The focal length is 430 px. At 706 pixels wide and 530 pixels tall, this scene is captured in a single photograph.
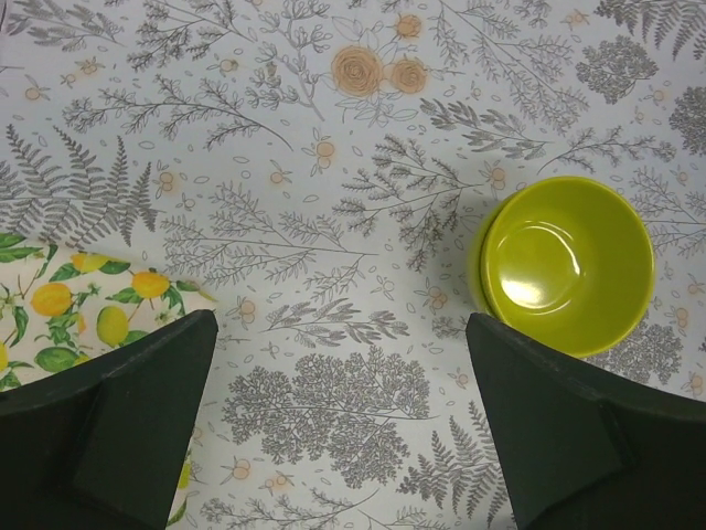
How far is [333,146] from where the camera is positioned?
32.7 cm

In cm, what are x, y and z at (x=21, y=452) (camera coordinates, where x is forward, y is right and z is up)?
(6.1, -4.6, -2.6)

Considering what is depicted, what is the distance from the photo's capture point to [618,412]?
0.07 metres

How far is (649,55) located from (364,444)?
0.40 m

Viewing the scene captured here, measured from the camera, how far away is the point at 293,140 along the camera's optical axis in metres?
0.32

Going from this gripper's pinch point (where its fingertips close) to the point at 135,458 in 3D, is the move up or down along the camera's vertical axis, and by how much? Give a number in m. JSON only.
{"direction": "down", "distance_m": 0.024}

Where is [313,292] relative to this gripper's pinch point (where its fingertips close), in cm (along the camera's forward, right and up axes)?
(17.4, -2.1, 0.1)

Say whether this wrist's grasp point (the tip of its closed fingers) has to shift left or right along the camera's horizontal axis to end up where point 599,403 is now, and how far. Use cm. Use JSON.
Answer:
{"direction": "right", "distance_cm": 4.6}

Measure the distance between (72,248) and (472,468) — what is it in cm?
34.0

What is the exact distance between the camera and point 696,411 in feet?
0.22

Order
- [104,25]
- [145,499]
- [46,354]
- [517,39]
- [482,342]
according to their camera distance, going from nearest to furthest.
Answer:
1. [145,499]
2. [482,342]
3. [46,354]
4. [104,25]
5. [517,39]

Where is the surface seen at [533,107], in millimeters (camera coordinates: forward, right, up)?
(349, 154, 131)

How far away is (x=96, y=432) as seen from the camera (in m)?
0.08

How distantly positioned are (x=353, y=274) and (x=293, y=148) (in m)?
0.10

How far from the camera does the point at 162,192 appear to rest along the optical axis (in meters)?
0.31

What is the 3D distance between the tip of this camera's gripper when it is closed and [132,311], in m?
0.18

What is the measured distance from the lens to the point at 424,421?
13.16 inches

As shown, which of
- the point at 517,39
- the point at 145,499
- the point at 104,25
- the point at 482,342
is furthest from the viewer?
the point at 517,39

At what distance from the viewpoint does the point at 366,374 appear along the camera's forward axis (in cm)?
32.8

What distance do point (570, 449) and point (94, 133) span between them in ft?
1.11

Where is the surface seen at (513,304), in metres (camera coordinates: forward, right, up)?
(0.311, 0.122, -0.025)

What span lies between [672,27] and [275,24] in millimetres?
338

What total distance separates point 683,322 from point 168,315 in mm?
413

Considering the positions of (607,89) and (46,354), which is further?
(607,89)

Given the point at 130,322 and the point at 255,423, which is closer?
the point at 130,322

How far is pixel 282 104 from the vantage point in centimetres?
32.2
